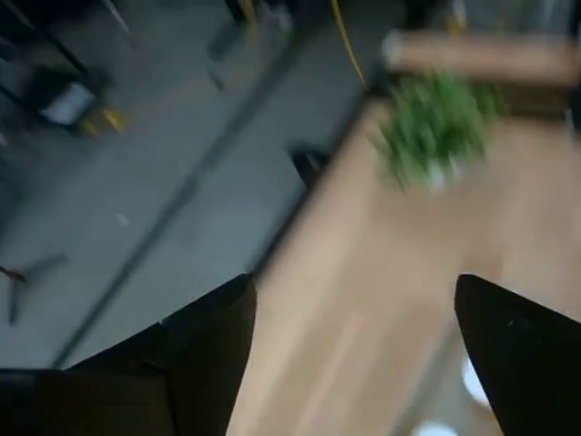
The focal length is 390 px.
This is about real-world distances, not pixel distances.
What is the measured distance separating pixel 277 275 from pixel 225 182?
1581mm

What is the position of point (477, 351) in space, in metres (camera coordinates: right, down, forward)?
(0.043, 0.031, 0.088)

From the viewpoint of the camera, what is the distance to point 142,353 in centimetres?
6.4

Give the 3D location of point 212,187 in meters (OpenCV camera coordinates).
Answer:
(-0.411, -0.163, 2.098)

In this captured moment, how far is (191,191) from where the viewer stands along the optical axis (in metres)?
2.134

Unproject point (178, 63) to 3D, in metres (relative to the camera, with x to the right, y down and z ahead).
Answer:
(-0.850, -1.176, 3.022)

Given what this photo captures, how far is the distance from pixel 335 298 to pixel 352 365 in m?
0.089

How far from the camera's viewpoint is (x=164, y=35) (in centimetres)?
338.7

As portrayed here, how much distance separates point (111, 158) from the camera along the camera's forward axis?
101.15 inches

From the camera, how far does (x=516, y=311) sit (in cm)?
7.6

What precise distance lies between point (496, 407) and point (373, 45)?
253.8cm

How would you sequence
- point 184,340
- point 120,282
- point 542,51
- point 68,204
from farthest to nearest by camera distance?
1. point 68,204
2. point 120,282
3. point 542,51
4. point 184,340

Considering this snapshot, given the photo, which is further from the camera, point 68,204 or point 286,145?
point 68,204

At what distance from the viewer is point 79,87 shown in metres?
2.959

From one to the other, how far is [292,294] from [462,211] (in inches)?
10.29

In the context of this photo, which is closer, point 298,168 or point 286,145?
point 298,168

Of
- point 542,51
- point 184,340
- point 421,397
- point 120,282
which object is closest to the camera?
point 184,340

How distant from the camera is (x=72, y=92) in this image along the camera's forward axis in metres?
2.960

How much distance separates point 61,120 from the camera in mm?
2825

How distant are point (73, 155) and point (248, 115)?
1.313 m

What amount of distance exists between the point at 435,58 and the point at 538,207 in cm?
35.7

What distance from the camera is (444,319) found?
456 mm

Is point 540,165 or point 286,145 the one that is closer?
point 540,165
